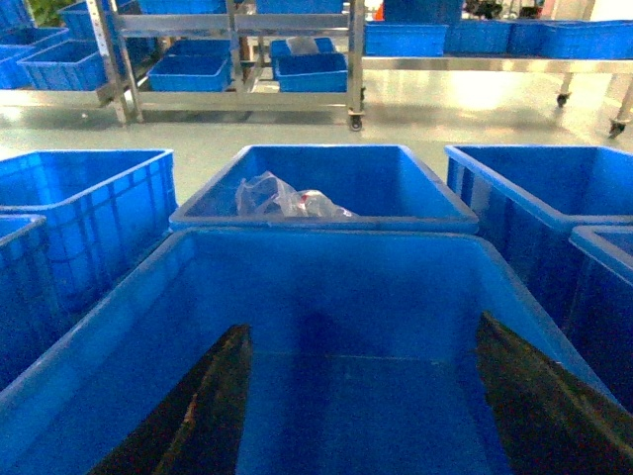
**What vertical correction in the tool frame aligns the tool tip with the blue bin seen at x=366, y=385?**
Shift 272 mm down.

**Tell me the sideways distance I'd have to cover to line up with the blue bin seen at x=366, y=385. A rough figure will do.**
My estimate is 37 mm to the right.

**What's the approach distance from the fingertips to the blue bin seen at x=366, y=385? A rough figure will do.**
That'd be 215 mm.

